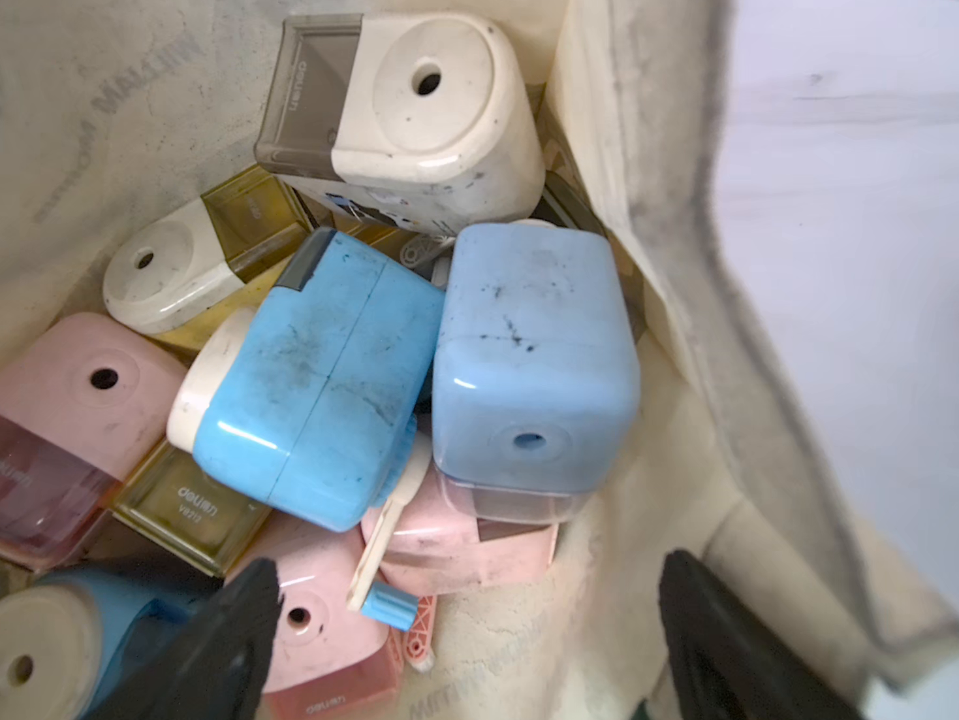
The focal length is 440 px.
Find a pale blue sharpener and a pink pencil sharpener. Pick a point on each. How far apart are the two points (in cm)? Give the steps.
Pale blue sharpener: at (538, 369), depth ≈ 10.1 cm
Pink pencil sharpener: at (11, 475), depth ≈ 15.3 cm
Gap across the image ≈ 18.0 cm
Depth gap = 15.3 - 10.1 = 5.2 cm
Straight-line distance = √(gap across the image² + depth gap²) = √(18.0² + 5.2²) = 18.7 cm
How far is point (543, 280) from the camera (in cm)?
11.6
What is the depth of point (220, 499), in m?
0.166
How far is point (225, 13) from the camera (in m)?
0.134
